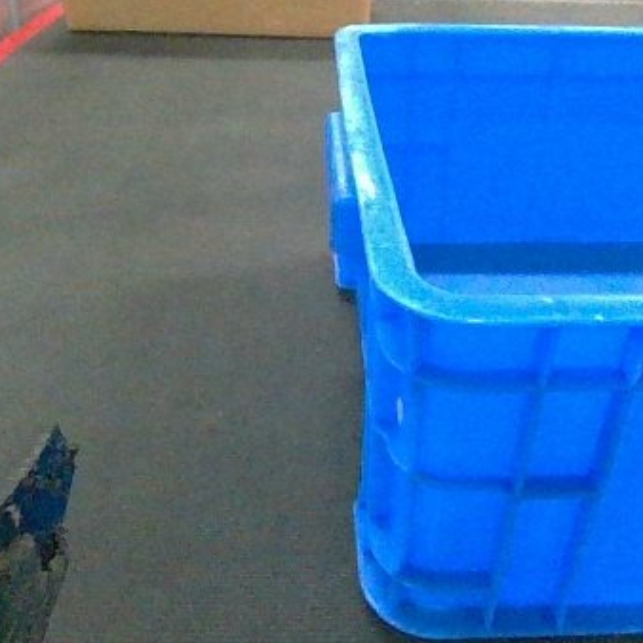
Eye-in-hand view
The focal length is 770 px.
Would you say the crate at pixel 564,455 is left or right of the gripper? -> The answer is right.
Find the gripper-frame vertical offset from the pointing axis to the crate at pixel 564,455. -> It's 10.8 cm down in the gripper's frame.
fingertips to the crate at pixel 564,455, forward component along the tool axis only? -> About 11.6 cm, forward only.
